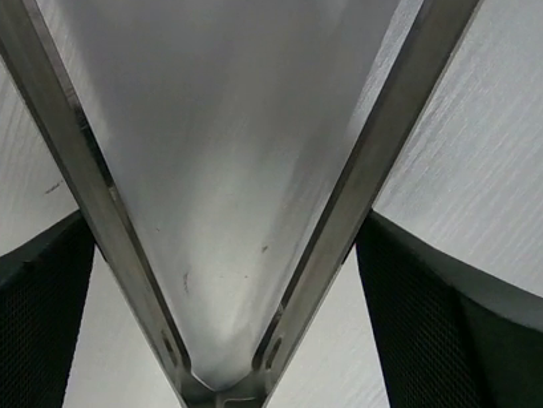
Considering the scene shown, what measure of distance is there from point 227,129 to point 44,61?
0.159ft

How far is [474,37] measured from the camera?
126 millimetres

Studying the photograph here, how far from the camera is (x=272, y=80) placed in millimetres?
129

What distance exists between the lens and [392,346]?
0.128 meters

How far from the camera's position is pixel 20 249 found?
0.111 m

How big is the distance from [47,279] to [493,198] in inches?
4.82

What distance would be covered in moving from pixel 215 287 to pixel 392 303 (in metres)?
0.063

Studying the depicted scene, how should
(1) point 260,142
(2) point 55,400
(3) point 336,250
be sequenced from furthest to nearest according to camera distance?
(3) point 336,250
(1) point 260,142
(2) point 55,400

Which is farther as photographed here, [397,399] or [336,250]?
[336,250]

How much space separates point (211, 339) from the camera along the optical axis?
0.185m

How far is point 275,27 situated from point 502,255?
10.3 cm

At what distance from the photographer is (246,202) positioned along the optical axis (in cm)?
15.1

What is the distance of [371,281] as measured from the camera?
5.71 inches

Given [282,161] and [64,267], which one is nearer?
[64,267]

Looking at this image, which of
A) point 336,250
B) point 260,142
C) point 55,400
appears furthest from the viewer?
point 336,250

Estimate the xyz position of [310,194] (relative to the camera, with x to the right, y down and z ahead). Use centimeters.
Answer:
(1.1, -0.3, 15.0)

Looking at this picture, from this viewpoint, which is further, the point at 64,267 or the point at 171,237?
the point at 171,237

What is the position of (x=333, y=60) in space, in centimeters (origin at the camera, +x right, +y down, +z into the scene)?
(1.5, -3.5, 12.7)

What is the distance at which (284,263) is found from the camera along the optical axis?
16.6cm

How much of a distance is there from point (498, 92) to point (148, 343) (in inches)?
5.34

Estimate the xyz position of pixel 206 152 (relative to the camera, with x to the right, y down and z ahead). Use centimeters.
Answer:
(-1.8, -1.4, 14.0)

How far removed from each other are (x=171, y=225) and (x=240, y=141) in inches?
1.37

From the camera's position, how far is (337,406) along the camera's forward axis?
0.693ft
